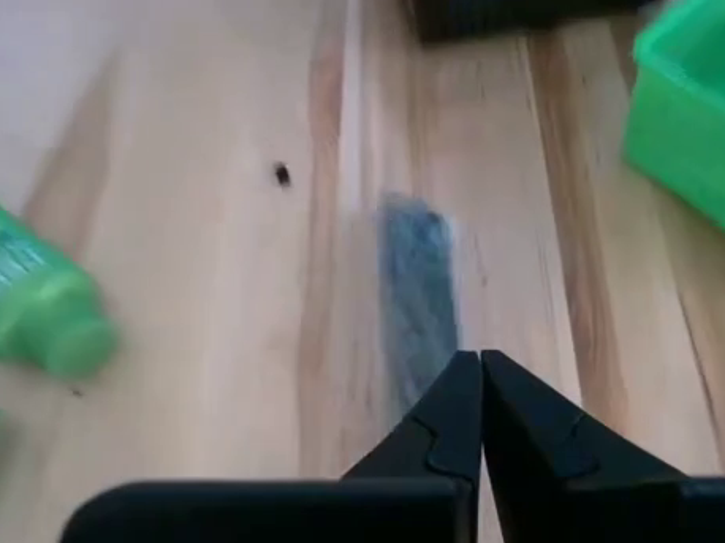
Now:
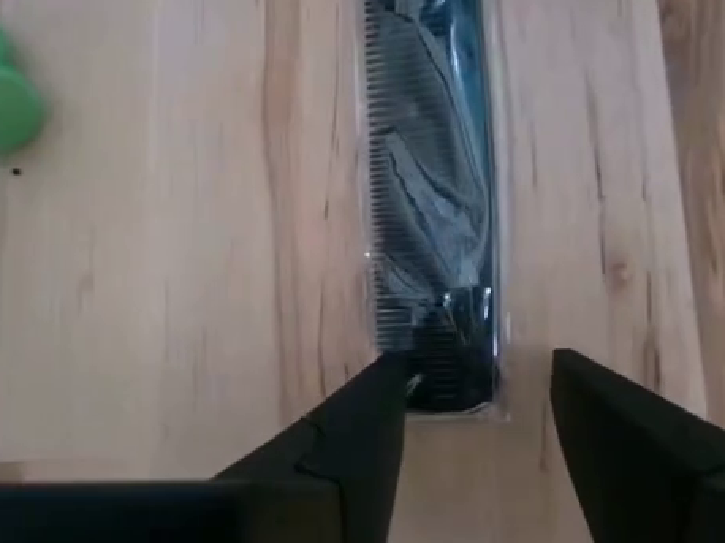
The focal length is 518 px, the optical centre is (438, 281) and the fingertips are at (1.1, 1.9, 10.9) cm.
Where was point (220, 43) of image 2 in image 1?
[267, 310]
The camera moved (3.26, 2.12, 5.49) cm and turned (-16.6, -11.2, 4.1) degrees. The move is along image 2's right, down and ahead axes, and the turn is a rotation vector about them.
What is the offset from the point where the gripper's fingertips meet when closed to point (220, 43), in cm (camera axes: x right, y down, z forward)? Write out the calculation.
Match in image 1: (267, 310)
Lens distortion: small
Corrected for the turn = (267, 310) rotated by (16.6, 11.2, -4.1) degrees = (369, 168)
Parallax in x = 369 − 220 = 149 px
Pixels from centre = 369 − 438 = -69 px
Depth = (focal length × move right − pixels from centre × move ahead) / parallax = (518 × 3.26 − (-69) × 5.49) / 149 = (1688.68 − (-378.81)) / 149 = 2067.49 / 149 = 13.9 cm
Right of the camera = (x − centre x) × depth / focal length = (220 − 438) × 13.9 / 518 = -5.8 cm
Down from the camera = (y − centre y) × depth / focal length = (43 − 281) × 13.9 / 518 = -6.4 cm
From the fingertips = (right, down, depth) − fingertips = (-5.8, -6.4, 13.9) − (1.1, 1.9, 10.9) = (-6.9, -8.3, 3.0) cm
Between the fingers? no
